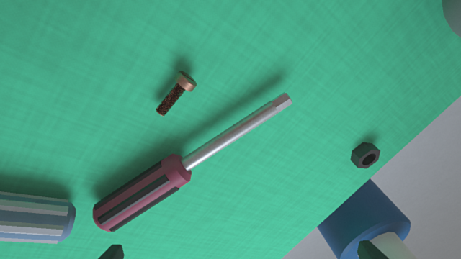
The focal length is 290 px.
Approach-axis distance from fingertips to the nut, please. 121 millimetres
Which ways, and how much each, should the gripper shift so its fingertips land on the bolt? left by 31 millimetres, then up by 45 millimetres, then forward by 59 millimetres
How far forward along the tool axis does the screwdriver @ <173, 172> sit relative to the gripper's fingertips? 58 millimetres
For the fingers to point straight at point <341, 32>, how much horizontal and vertical travel is needed? right by 59 millimetres, then up by 70 millimetres
How far in the gripper's pointing direction does point <127, 168> lie beyond the fingertips? 68 millimetres
For alignment with the screwdriver @ <173, 172>, what lateral step should the arm take? left by 36 millimetres
How far off is point <353, 125> from the hand's fingertips? 149 millimetres
How far forward is point <341, 32>, measured from the fingertips along where the gripper points? 93 millimetres
